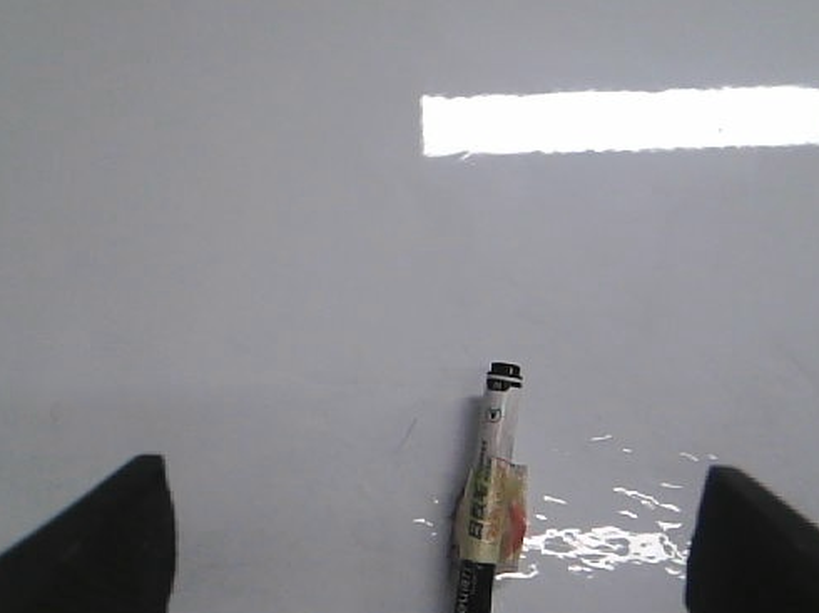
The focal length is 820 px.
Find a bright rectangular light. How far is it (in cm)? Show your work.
Location: (747, 116)
Edges: (632, 93), (633, 151)
Size in pixels = sqrt((633 - 632)^2 + (151 - 93)^2) = 58 px
True size: about 3.0 cm
Distance from the camera = focal length * true size / size in pixels = 820 * 3.0 / 58 = 42.4 cm
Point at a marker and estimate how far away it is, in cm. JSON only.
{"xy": [498, 416], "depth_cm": 34.2}
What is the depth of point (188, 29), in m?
0.397
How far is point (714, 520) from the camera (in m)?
0.107
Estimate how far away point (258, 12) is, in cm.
40.1
